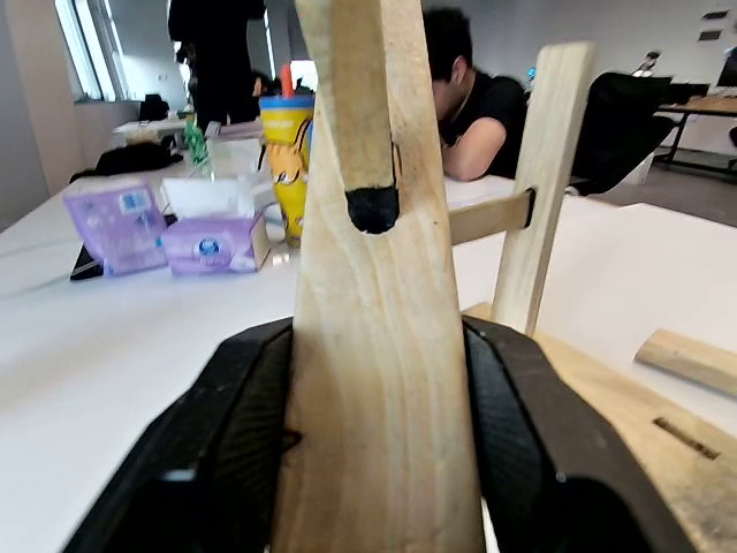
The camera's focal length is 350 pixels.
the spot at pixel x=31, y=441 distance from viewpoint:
256 mm
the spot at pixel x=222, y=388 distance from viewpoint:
62 mm
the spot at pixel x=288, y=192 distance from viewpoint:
541 mm
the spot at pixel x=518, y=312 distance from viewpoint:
299 mm
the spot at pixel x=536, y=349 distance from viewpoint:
72 mm
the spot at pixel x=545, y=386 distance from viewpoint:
61 mm
